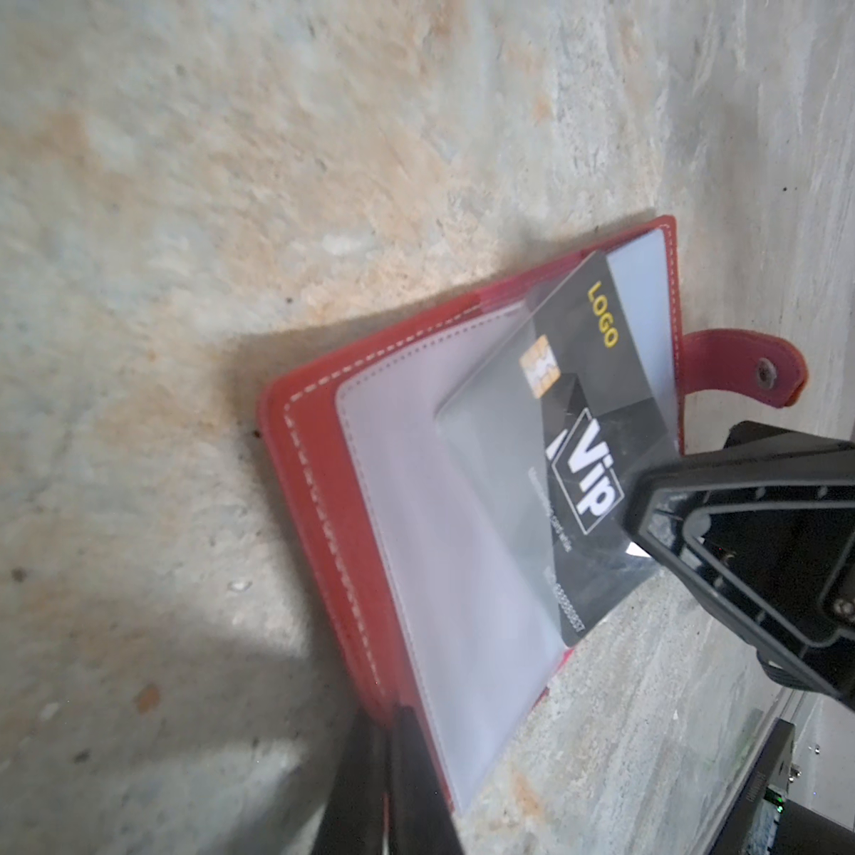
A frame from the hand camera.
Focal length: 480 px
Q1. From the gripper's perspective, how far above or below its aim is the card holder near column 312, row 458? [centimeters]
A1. up by 5.2 centimeters

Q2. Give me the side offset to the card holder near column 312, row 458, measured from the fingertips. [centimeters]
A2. left by 1.0 centimeters

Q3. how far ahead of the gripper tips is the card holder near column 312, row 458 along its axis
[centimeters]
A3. around 0.7 centimeters

